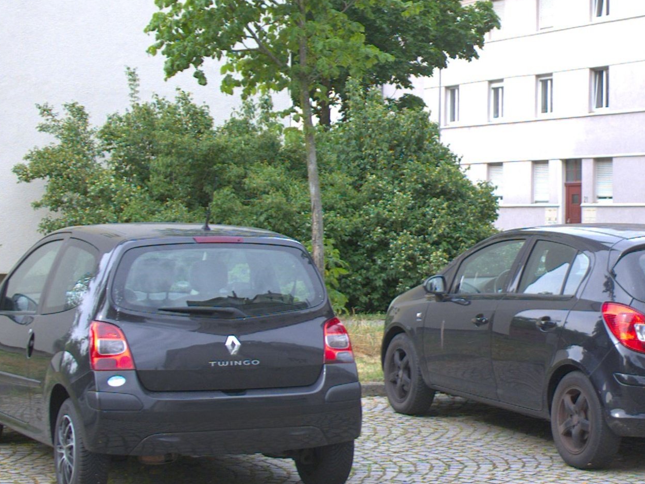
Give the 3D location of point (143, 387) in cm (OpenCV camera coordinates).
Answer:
(-92, 75, 910)

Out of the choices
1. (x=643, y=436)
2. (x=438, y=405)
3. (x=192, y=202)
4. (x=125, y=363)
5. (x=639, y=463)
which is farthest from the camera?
(x=192, y=202)

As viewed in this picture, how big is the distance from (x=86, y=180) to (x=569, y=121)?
3847 cm

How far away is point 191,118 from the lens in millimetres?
24524

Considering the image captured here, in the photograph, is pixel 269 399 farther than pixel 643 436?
No

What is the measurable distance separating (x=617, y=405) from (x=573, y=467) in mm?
702

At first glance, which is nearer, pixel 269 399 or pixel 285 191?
pixel 269 399

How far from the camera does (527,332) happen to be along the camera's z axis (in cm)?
1141

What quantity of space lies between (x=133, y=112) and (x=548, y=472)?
615 inches

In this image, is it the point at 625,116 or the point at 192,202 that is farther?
the point at 625,116

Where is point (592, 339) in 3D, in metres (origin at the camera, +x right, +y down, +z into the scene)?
(1.65, 0.59, 10.77)

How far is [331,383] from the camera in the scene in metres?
9.53

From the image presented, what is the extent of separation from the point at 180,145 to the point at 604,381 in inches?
506

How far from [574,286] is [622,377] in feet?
4.35

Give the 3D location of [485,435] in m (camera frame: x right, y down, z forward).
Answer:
(1.13, 1.34, 12.27)

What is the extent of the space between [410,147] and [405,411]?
1195cm

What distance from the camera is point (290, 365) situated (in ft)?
30.8

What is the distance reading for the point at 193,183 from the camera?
77.4 feet

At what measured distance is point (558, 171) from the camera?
61.7m

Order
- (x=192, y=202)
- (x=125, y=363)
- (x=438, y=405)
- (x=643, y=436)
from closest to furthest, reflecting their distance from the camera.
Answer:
(x=125, y=363) < (x=643, y=436) < (x=438, y=405) < (x=192, y=202)

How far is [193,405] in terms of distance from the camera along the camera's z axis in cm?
916

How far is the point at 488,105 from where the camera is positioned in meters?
66.0

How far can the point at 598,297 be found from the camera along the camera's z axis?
35.8 feet
